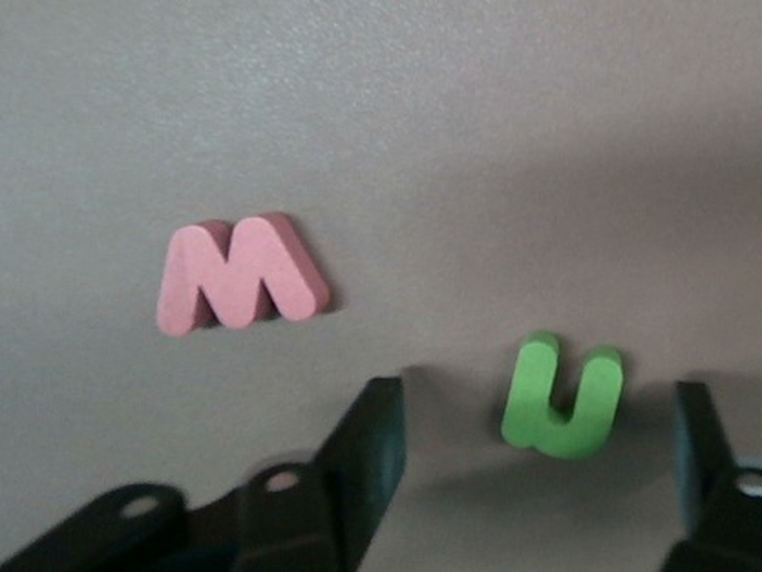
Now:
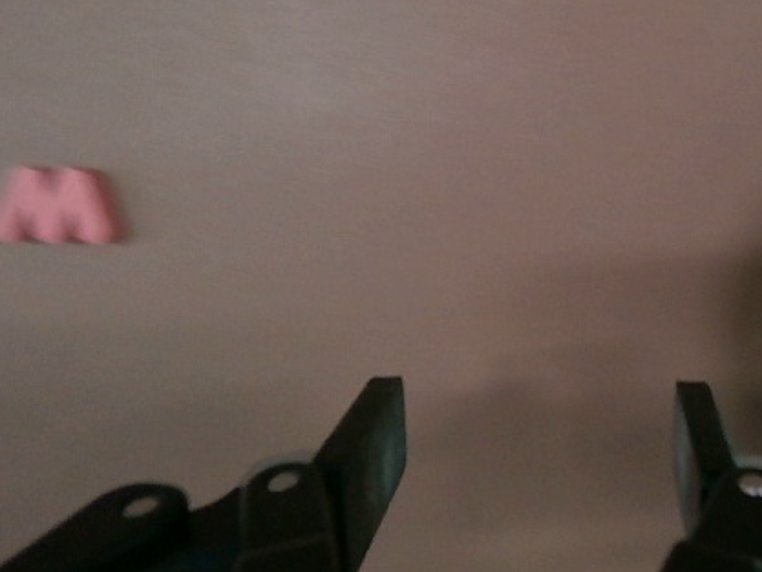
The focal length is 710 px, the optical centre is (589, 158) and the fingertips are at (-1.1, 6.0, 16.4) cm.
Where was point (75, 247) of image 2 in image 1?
[276, 326]
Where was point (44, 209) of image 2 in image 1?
[228, 281]
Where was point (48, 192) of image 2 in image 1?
[227, 256]
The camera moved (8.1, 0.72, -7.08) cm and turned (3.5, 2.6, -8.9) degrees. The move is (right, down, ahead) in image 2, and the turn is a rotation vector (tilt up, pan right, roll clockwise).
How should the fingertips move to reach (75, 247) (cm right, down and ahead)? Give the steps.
Match in image 1: (276, 326)
Lens distortion: small
Without the rotation = (276, 326) rotated by (-3.5, -2.6, 8.9) degrees = (205, 321)
Parallax in x = 205 - 75 = 130 px
Pixels from centre = 205 - 589 = -384 px
Depth = (focal length * move right - pixels from centre * move ahead) / parallax = (710 * 8.1 - (-384) * (-7.08)) / 130 = (5751 - 2718.72) / 130 = 3032.28 / 130 = 23.3 cm
Right of the camera ~ -17.1 cm
Down from the camera ~ 3.0 cm
From the fingertips = (right, down, depth) - fingertips = (-17.1, 3.0, 23.3) - (-1.1, 6.0, 16.4) = (-16.0, -3.0, 6.9) cm
Is that point where the fingertips would close? no
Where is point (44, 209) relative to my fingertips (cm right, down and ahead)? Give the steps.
Match in image 1: (228, 281)
Lens distortion: small
Without the rotation = (228, 281) rotated by (-3.5, -2.6, 8.9) degrees = (164, 267)
Parallax in x = 164 - 44 = 120 px
Pixels from centre = 164 - 589 = -425 px
Depth = (focal length * move right - pixels from centre * move ahead) / parallax = (710 * 8.1 - (-425) * (-7.08)) / 120 = (5751 - 3009) / 120 = 2742 / 120 = 22.9 cm
Right of the camera ~ -17.8 cm
Down from the camera ~ 1.7 cm
From the fingertips = (right, down, depth) - fingertips = (-17.8, 1.7, 22.9) - (-1.1, 6.0, 16.4) = (-16.7, -4.3, 6.5) cm
Is that point where the fingertips would close? no
